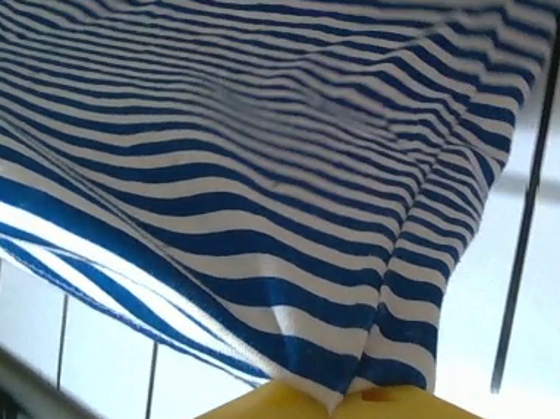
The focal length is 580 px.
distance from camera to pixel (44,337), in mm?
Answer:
Close to 436 mm.
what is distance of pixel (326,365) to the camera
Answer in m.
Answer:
0.08 m or so.
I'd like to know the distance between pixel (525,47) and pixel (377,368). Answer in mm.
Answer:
Best guess: 165 mm.
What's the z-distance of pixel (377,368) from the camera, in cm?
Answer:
9 cm, roughly.
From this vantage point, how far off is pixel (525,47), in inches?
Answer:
The camera is 8 in from pixel (525,47).
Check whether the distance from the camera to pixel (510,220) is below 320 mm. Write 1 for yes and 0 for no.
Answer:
1
